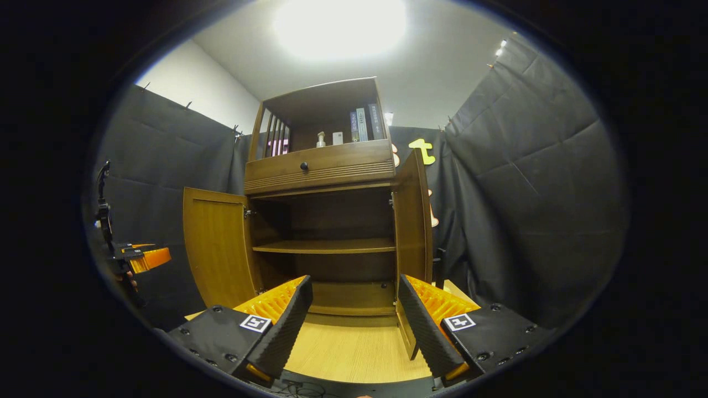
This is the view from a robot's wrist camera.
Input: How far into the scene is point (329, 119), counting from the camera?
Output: 88 centimeters
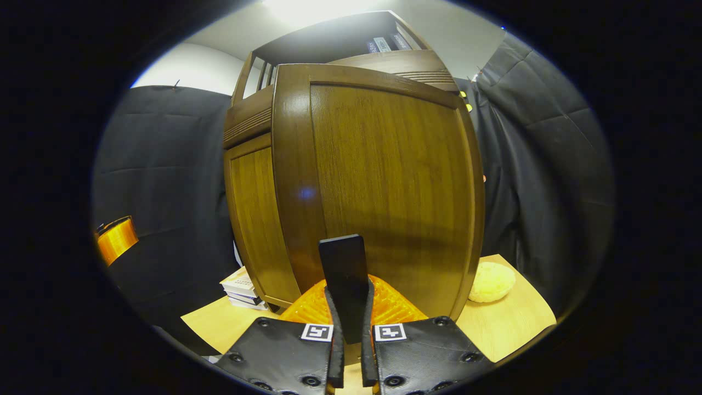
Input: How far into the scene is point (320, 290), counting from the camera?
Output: 11 centimeters
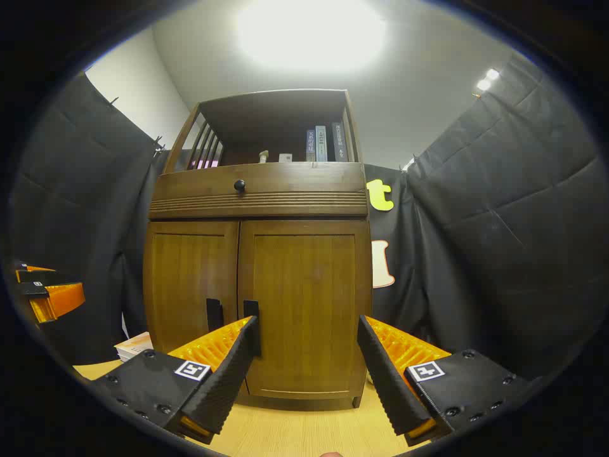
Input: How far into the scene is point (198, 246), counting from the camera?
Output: 40 centimeters
